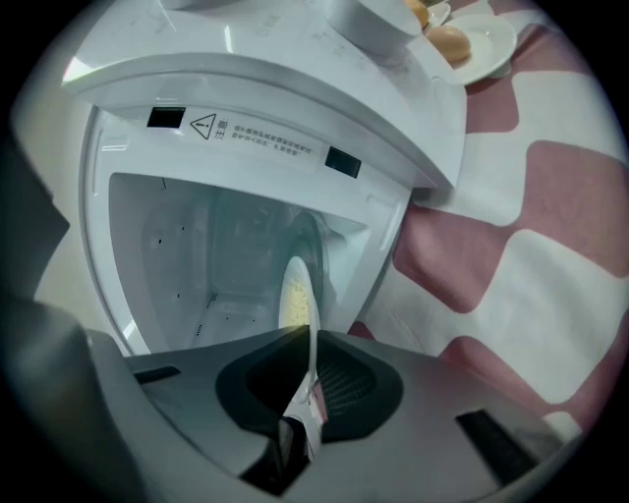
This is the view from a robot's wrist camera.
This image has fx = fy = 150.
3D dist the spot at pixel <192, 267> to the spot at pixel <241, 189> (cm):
26.5
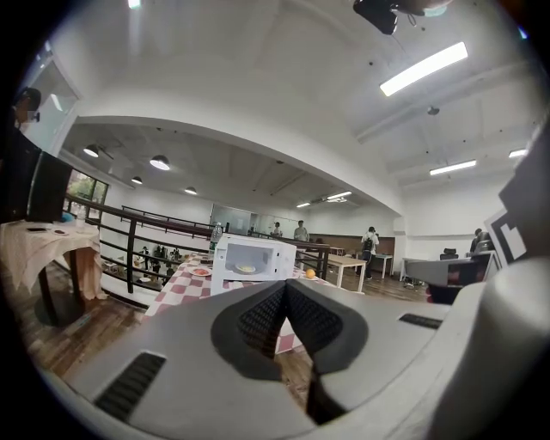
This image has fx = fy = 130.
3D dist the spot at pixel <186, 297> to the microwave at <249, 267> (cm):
44.9
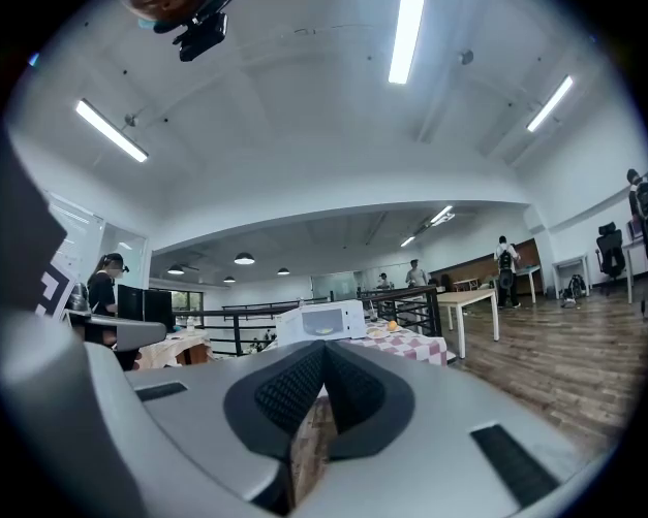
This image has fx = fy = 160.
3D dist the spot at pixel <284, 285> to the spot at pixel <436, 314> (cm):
447.1
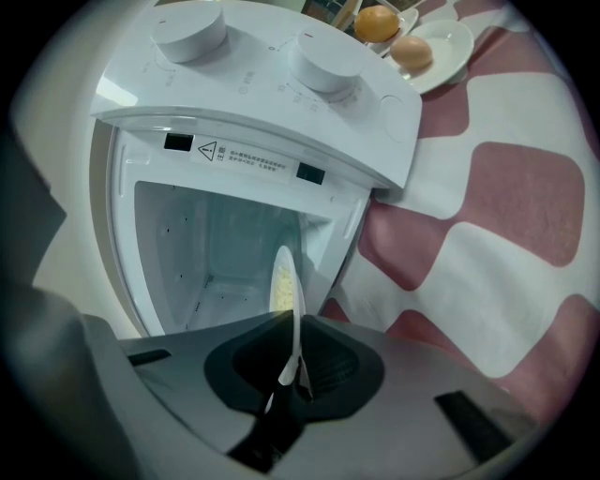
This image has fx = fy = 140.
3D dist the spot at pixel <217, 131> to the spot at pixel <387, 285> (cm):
17.6
